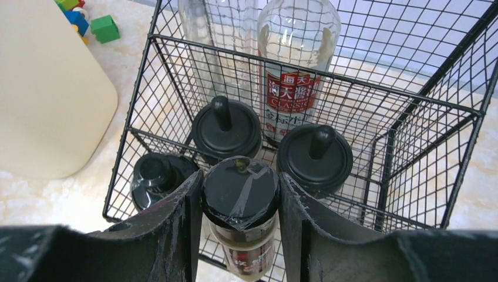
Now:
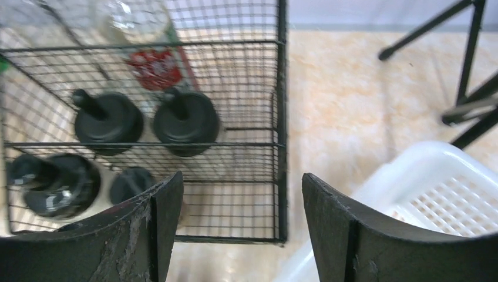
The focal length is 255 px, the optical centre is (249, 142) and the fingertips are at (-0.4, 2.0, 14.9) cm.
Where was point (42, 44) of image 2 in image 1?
[195, 39]
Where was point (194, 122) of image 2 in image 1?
[327, 166]
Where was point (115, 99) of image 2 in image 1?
[242, 111]
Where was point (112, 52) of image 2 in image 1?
[264, 66]
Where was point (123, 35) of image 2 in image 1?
[289, 54]
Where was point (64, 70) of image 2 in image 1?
[200, 66]
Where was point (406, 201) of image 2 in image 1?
out of view
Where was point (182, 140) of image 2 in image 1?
[308, 181]
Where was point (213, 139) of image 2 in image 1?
[335, 190]
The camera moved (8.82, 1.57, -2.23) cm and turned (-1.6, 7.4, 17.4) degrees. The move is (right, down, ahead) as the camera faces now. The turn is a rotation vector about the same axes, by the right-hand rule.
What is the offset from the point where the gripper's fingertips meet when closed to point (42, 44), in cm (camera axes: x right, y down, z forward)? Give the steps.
In image 1: (195, 39)
Lens distortion: small
Without the rotation = (195, 39) rotated by (1.6, -7.4, -17.4) degrees = (127, 53)
Shift in x = 127 − 42 = 85 px
Pixels from centre = 127 − 249 = -122 px
Depth = (focal length × move right − pixels from centre × move ahead) ÷ shift = (255 × 8.82 − (-122) × (-2.23)) ÷ 85 = (2249.1 − 272.06) ÷ 85 = 1977.04 ÷ 85 = 23.3 cm
Right of the camera ≈ -19.2 cm
Down from the camera ≈ -9.1 cm
From the fingertips = (right, down, depth) − fingertips = (-19.2, -9.1, 23.3) − (-0.4, 2.0, 14.9) = (-18.8, -11.1, 8.4) cm
Between the fingers? no
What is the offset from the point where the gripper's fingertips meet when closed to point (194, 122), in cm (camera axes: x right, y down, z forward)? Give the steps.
In image 1: (327, 166)
Lens distortion: small
Without the rotation = (327, 166) rotated by (1.6, -7.4, -17.4) degrees = (295, 140)
Shift in x = 295 − 194 = 101 px
Pixels from centre = 295 − 249 = 46 px
Depth = (focal length × move right − pixels from centre × move ahead) ÷ shift = (255 × 8.82 − 46 × (-2.23)) ÷ 101 = (2249.1 − (-102.58)) ÷ 101 = 2351.68 ÷ 101 = 23.3 cm
Right of the camera = (x − centre x) × depth ÷ focal length = (194 − 249) × 23.3 ÷ 255 = -5.0 cm
Down from the camera = (y − centre y) × depth ÷ focal length = (122 − 142) × 23.3 ÷ 255 = -1.8 cm
From the fingertips = (right, down, depth) − fingertips = (-5.0, -1.8, 23.3) − (-0.4, 2.0, 14.9) = (-4.6, -3.8, 8.4) cm
Between the fingers? no
